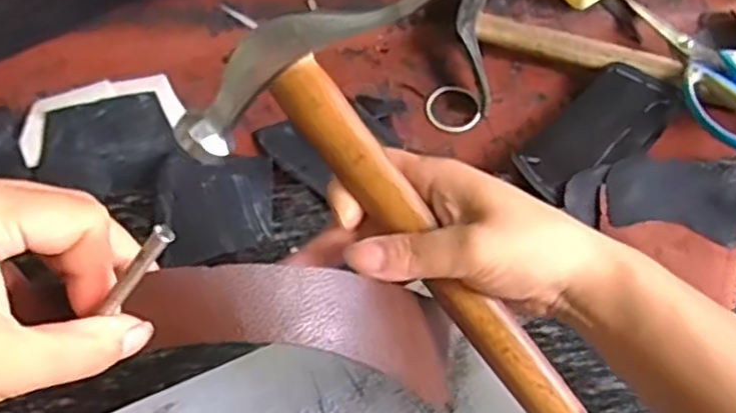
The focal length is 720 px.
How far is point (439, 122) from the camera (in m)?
0.569
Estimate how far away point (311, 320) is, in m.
0.299
